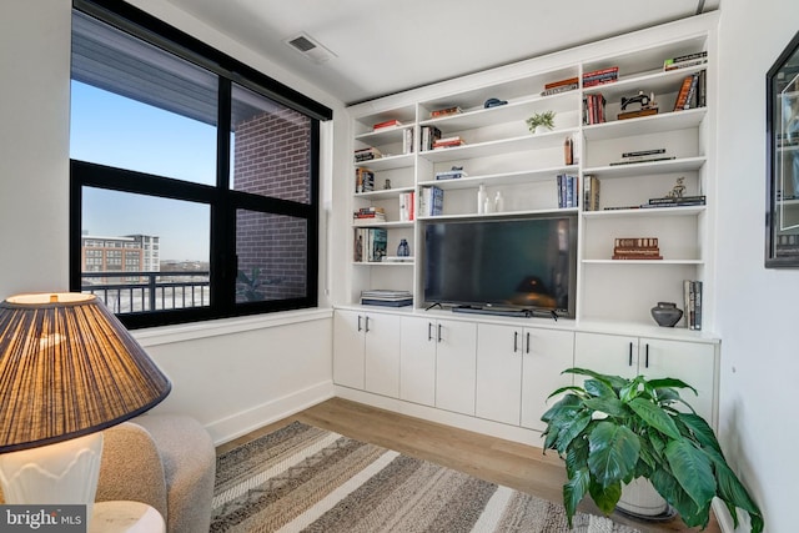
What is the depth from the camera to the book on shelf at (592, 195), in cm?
245.3
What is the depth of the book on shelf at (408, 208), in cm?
316.0
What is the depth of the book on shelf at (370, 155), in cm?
338.8
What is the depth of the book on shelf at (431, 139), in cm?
305.7
